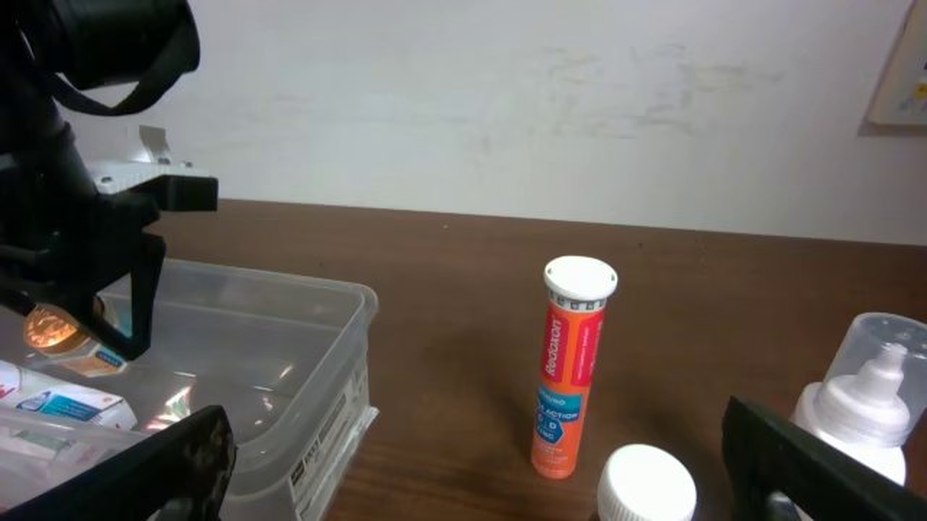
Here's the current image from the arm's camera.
[request] teleop check: sideways distance from claw to the white cap at 645,484? Roughly is fine.
[reply] The off-center distance of the white cap at 645,484 from the gripper centerline is 60 millimetres to the right.
[request] teleop check: sideways distance from claw to the container at 581,280? Roughly is fine.
[reply] The off-center distance of the container at 581,280 from the gripper centerline is 56 millimetres to the right.
[request] teleop check: sideways distance from claw to the white bottle at 861,407? Roughly is fine.
[reply] The off-center distance of the white bottle at 861,407 from the gripper centerline is 156 millimetres to the right.
[request] Depth to the container at 581,280, please. Roughly is fine.
[reply] The depth of the container at 581,280 is 220 millimetres.
[request] Determine if the end effector, advanced 21 millimetres along its pointing direction, would still be short of the white cap at 645,484. (yes/no)
[reply] yes
[request] How big a vertical shift, in the end effector's frame, aims the gripper at the white cap at 645,484? Roughly is fine.
[reply] Seen from the wrist camera, the white cap at 645,484 sits off the gripper axis vertically, at 58 millimetres down.
[request] Along the line the hand is pointing, how far ahead of the fingertips does the white bottle at 861,407 lie? Roughly is fine.
[reply] To be level with the white bottle at 861,407, the gripper must still advance 70 millimetres.
